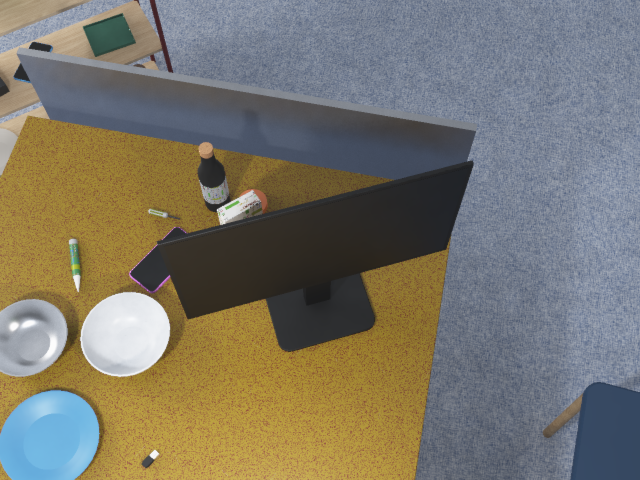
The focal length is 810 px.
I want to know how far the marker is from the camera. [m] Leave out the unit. 1.83
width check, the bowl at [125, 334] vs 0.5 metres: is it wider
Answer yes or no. no
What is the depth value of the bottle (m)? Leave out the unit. 1.78
